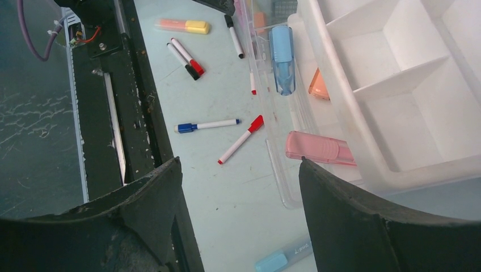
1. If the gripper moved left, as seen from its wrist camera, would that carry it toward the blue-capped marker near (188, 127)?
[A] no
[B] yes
B
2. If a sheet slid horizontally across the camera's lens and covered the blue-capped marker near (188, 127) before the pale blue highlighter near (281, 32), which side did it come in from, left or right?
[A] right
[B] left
B
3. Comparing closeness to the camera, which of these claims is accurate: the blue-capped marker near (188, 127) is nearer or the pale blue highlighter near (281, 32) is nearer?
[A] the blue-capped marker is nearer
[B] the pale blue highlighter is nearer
B
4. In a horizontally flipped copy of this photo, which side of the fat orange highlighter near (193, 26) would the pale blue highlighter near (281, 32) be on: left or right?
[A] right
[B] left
B
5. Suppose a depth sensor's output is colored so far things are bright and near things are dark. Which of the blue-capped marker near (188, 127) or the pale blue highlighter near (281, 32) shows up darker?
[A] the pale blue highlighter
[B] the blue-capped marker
A
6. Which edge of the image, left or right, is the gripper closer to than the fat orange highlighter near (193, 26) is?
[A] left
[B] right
B
